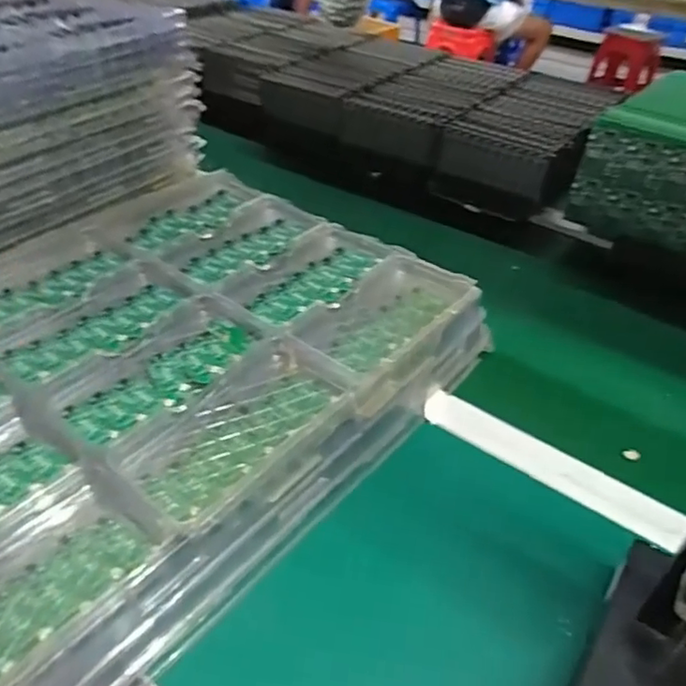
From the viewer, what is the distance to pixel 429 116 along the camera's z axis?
897mm

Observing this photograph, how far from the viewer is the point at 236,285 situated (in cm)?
59.1

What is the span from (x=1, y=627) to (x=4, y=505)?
0.270 feet

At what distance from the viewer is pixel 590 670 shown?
0.34m

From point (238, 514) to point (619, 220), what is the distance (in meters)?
0.63

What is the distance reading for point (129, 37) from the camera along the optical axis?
69.8 centimetres

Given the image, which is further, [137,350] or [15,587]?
[137,350]

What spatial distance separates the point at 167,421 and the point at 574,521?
0.32m

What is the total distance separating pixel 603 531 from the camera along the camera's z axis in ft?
1.47

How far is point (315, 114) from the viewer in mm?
953

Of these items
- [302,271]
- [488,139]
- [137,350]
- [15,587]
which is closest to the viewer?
[15,587]

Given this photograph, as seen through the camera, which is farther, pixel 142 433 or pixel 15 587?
pixel 142 433

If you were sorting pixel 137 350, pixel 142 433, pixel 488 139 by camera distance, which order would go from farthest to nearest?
pixel 488 139
pixel 137 350
pixel 142 433

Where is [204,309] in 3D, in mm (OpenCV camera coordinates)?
(-129, -31, 562)

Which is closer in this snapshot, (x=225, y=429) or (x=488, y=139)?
(x=225, y=429)

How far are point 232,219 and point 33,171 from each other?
0.726ft

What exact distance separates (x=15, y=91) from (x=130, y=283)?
23.7cm

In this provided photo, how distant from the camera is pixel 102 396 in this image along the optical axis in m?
0.47

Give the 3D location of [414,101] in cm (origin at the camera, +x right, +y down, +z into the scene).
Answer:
(11.2, -37.7, 94.1)

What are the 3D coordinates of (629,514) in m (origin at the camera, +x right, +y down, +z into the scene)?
(0.228, 0.137, 0.480)

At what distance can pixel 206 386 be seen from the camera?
0.49 metres

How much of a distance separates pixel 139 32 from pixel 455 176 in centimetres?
46.1

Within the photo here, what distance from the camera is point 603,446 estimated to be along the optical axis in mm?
578
